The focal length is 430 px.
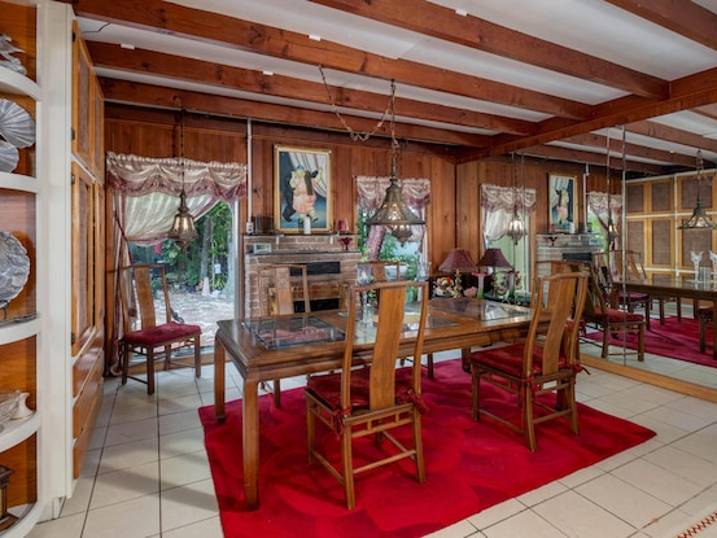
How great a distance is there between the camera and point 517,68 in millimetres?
3449

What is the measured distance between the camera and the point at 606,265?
15.6ft

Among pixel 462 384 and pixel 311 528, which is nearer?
pixel 311 528

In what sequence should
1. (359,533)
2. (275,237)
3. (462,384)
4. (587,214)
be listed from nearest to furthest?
1. (359,533)
2. (462,384)
3. (275,237)
4. (587,214)

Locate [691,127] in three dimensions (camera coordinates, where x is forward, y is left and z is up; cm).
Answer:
(424, -338, 143)

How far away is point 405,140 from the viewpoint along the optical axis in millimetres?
5653

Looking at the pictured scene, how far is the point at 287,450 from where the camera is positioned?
2.65 m

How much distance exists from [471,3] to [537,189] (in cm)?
477

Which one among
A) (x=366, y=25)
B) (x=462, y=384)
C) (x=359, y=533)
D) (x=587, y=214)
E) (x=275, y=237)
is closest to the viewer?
(x=359, y=533)

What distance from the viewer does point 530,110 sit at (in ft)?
13.8

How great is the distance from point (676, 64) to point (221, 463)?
432 centimetres

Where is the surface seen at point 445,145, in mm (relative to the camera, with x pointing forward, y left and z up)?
(5993, -1229, 1738)

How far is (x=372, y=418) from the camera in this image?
214 cm

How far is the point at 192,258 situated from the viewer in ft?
15.7

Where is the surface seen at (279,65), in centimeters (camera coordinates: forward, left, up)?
(343, 63, 163)

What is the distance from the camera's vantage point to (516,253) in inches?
262

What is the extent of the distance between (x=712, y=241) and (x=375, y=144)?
12.2 feet

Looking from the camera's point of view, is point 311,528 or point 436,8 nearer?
point 311,528

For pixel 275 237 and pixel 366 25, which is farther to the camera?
pixel 275 237

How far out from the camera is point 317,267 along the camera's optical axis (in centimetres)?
493

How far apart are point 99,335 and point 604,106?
16.2ft

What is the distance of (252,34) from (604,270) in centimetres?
428

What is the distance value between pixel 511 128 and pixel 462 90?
152 cm
